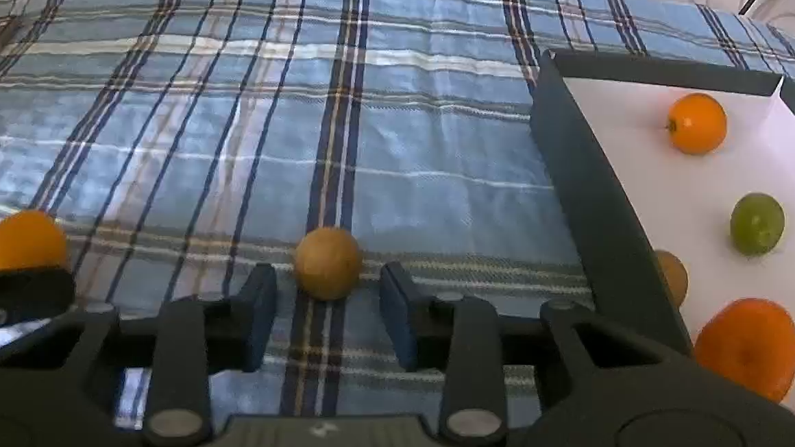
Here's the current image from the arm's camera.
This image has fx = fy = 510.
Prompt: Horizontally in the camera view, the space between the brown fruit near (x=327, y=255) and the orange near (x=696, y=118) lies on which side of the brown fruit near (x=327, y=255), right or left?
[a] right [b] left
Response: a

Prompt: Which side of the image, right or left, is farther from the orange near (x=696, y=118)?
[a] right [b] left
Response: b

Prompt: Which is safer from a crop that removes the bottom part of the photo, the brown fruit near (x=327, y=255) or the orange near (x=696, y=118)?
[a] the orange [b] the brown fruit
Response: a

